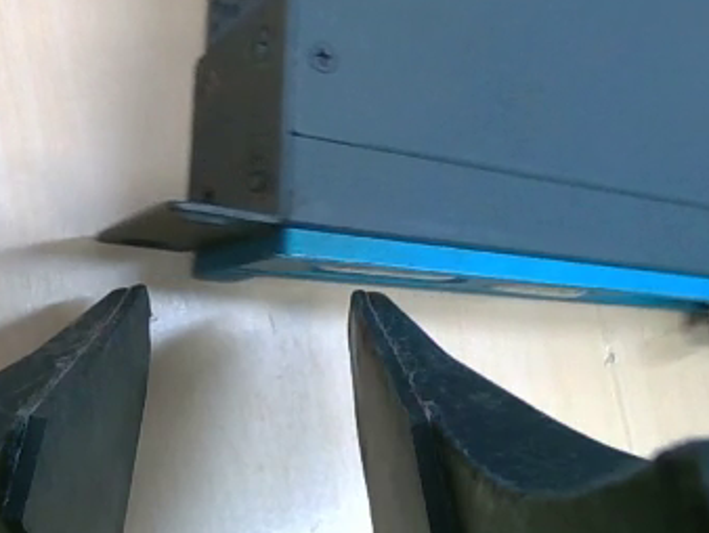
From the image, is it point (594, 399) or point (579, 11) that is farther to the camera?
point (594, 399)

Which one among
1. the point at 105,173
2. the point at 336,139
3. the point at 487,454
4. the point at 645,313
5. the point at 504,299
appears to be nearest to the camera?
the point at 487,454

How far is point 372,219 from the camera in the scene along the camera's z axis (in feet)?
0.46

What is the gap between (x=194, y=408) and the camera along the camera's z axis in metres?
0.17

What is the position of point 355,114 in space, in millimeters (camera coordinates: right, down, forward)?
(0, -26, 140)

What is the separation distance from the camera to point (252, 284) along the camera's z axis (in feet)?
0.57

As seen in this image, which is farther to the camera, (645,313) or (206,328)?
(645,313)

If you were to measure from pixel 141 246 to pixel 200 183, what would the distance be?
17 millimetres

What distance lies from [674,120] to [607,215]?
0.03 meters

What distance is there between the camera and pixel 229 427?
6.65 inches

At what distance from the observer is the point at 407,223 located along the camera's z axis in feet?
0.47

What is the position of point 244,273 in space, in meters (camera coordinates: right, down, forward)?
(-0.021, 0.001, 0.158)

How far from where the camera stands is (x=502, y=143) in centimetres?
15.4

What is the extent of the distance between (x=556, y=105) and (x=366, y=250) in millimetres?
52

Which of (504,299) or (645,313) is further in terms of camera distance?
(645,313)

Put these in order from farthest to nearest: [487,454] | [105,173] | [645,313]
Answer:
[645,313], [105,173], [487,454]

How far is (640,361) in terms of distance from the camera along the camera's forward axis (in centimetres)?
23.5

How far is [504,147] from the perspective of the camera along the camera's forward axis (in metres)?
0.15

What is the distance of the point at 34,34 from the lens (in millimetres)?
154

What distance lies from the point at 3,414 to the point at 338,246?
0.06m

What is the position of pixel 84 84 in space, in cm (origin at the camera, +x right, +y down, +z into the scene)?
(-5.4, -3.6, 15.9)

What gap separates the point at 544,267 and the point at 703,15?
7.8 centimetres

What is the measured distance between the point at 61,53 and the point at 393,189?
0.238 ft
